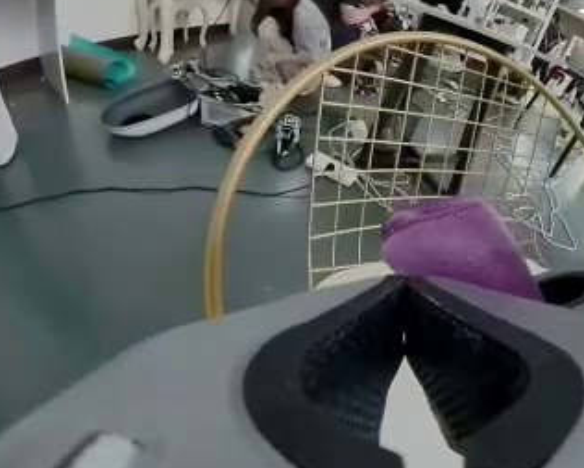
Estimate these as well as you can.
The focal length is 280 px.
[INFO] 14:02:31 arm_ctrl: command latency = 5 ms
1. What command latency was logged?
The logged command latency was 5 ms.
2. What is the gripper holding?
The gripper doesn't appear to be holding anything.
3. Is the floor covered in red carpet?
No, it's grey-green.
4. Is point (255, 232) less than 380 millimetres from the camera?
No
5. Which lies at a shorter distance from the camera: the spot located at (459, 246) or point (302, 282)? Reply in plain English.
The spot located at (459, 246).
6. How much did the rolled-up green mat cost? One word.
Unknown
